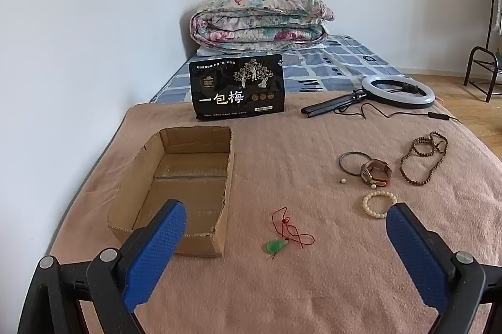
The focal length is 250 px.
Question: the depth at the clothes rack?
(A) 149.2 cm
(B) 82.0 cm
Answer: (A)

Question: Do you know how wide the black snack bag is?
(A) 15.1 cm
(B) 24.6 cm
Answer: (A)

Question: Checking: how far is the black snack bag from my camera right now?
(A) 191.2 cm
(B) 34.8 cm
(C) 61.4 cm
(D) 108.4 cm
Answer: (C)

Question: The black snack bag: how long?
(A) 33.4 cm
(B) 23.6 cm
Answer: (B)

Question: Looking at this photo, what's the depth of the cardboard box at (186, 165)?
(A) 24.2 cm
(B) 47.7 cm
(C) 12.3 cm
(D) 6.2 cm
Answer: (B)

